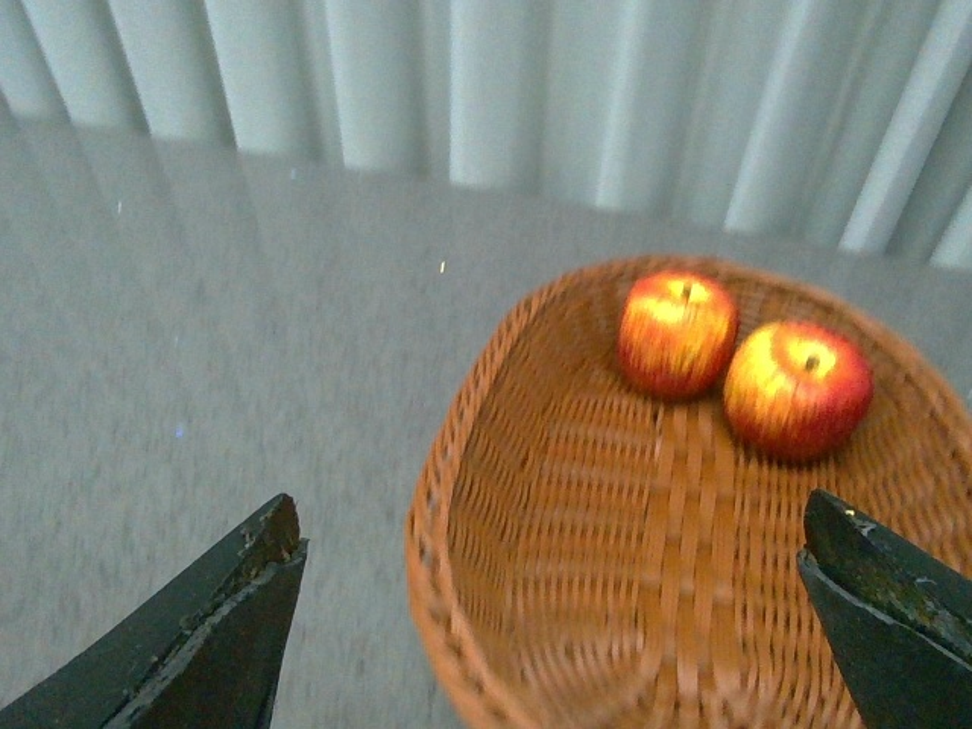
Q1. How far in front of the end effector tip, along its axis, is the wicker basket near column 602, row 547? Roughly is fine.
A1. 13cm

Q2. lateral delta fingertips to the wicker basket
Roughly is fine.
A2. Right: 5cm

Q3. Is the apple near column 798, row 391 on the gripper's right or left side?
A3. Right

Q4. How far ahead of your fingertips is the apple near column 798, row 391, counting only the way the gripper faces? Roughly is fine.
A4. 17cm

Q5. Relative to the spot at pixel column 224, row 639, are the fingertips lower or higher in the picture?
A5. Higher

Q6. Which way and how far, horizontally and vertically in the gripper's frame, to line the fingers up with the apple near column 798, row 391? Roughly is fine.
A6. Right: 14cm, down: 8cm

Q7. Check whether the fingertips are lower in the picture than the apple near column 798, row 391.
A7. Yes

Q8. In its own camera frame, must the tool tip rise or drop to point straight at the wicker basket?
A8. Down

